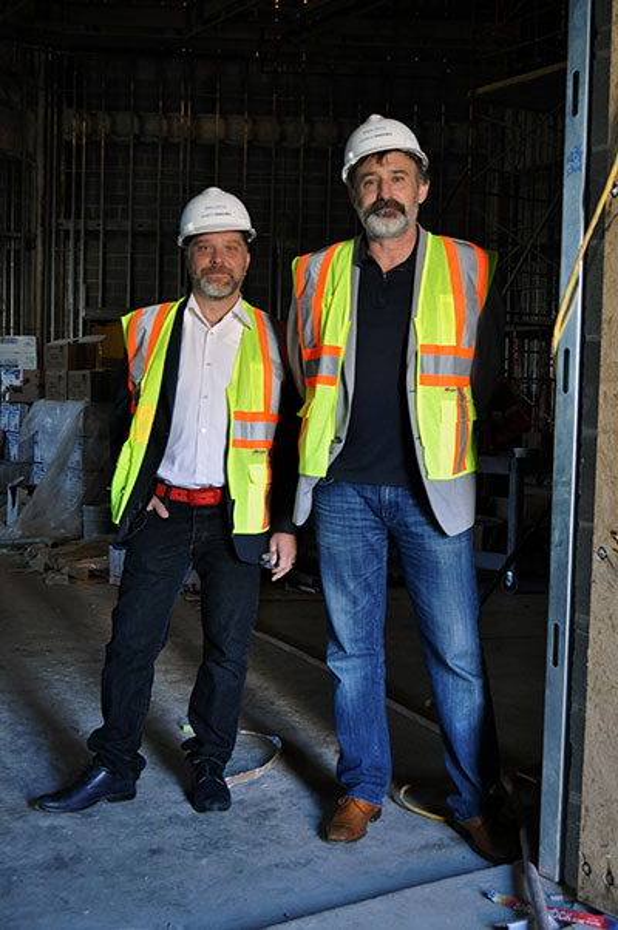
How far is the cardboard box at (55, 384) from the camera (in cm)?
1230.5
